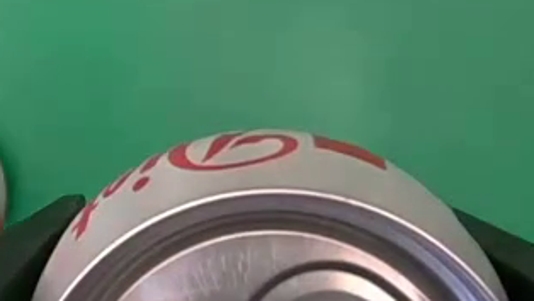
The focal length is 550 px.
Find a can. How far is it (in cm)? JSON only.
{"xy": [267, 291], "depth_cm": 8.1}
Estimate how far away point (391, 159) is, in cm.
20.6
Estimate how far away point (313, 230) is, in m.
0.081
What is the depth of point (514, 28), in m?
0.206
